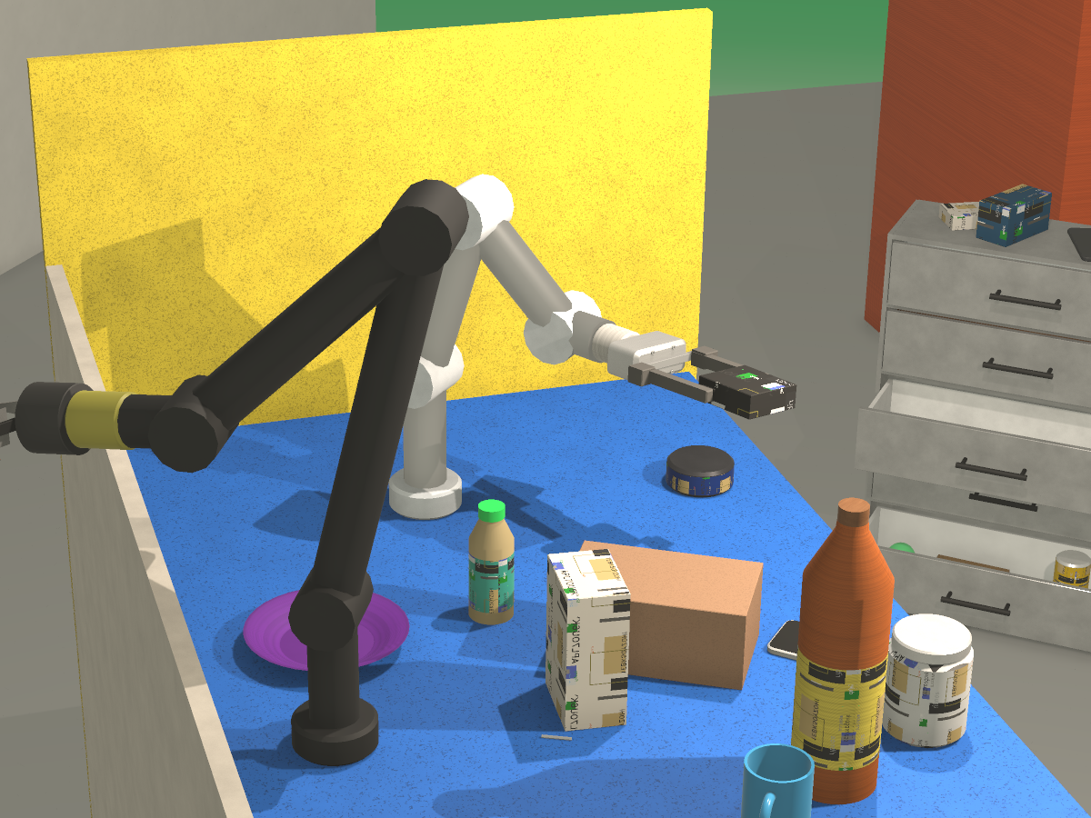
Query: Estimate how far from the lens the bottle at 491,566 is.
(1) 44 cm
(2) 80 cm
(3) 257 cm
(4) 143 cm
Result: 3
Query: Is it pixel 688,613 or pixel 136,176 that's farther from the camera?
(1) pixel 688,613
(2) pixel 136,176
Result: 2
Query: Is pixel 984,693 further back in the scene than the can at 700,471?
(1) Yes
(2) No
Result: 1
Query: Distance of the box at 750,392 from the lens?
(1) 377 cm
(2) 169 cm
(3) 253 cm
(4) 563 cm
Result: 3
Query: Checking: how far is pixel 823,713 from my camera right now?
(1) 225 cm
(2) 106 cm
Result: 1
Query: Camera distance of pixel 319,664?
(1) 231 cm
(2) 473 cm
Result: 1
